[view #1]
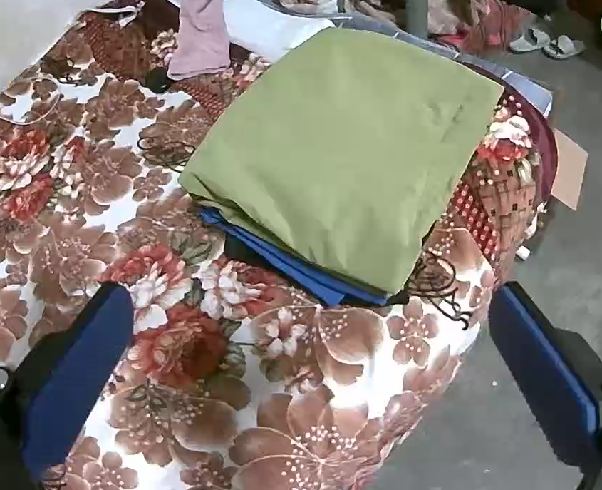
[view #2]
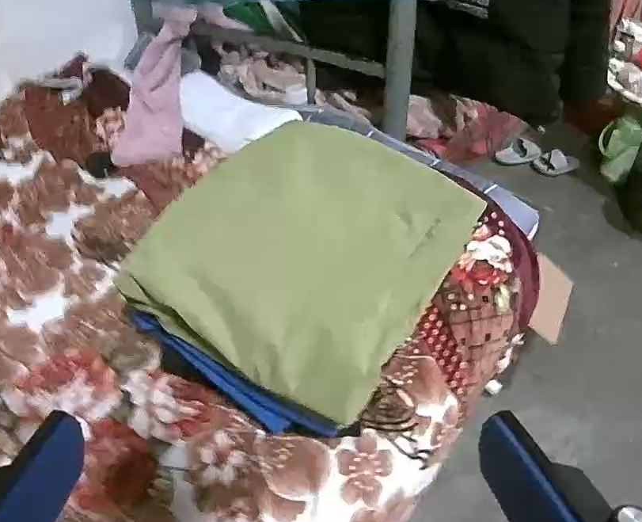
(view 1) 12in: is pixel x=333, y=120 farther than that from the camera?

yes

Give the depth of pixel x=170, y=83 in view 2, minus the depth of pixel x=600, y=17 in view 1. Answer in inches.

-25.7

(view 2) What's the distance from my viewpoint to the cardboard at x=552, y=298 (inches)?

49.6

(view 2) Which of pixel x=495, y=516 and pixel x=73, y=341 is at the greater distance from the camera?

pixel x=495, y=516

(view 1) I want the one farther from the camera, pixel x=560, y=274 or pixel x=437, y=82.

pixel x=560, y=274

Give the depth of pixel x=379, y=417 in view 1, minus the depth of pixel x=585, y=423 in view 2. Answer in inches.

-24.7

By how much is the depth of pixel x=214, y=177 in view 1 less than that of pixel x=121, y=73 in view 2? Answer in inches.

23.7

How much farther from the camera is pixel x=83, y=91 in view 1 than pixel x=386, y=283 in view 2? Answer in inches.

18.9

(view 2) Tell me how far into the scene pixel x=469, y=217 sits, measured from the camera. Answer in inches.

23.1

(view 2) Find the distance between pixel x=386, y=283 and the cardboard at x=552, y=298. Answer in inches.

36.9

